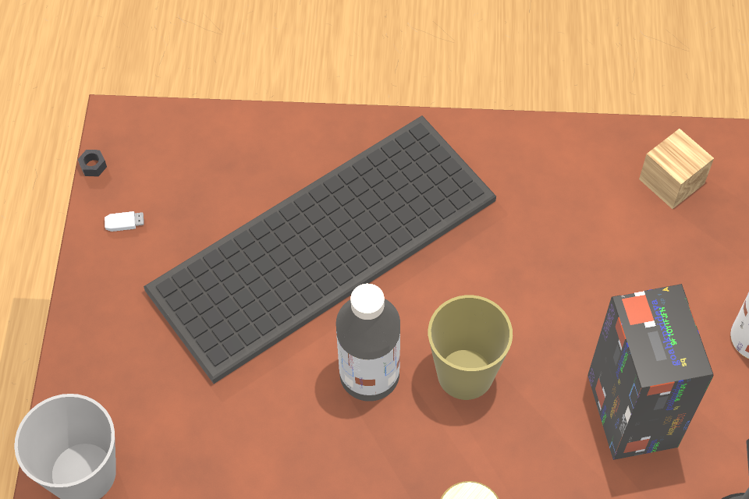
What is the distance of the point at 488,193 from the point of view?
1461 millimetres

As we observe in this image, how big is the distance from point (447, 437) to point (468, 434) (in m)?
0.021

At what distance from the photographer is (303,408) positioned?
135.7 centimetres

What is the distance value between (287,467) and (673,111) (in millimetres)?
1187

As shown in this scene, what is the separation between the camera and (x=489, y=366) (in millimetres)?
1274

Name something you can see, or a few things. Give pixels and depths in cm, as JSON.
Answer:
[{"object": "nut", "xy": [92, 157], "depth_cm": 149.8}, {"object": "keyboard", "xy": [317, 247], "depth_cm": 142.7}]

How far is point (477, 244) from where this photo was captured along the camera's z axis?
4.747 ft

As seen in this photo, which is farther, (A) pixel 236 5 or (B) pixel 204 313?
(A) pixel 236 5

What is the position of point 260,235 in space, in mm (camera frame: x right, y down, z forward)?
(-119, -14, 1435)

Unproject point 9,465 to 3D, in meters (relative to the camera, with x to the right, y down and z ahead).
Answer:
(-0.522, 0.309, 1.974)

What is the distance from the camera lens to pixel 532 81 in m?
2.300

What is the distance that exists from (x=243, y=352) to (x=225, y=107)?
310 mm

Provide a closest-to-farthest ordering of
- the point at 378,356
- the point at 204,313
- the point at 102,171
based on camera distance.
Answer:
1. the point at 378,356
2. the point at 204,313
3. the point at 102,171

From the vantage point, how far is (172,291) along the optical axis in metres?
1.404

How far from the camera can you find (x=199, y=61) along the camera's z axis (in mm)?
2327

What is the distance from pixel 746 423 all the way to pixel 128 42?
137.4 centimetres

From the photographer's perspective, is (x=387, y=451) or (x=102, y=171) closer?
(x=387, y=451)

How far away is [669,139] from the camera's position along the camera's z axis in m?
1.450
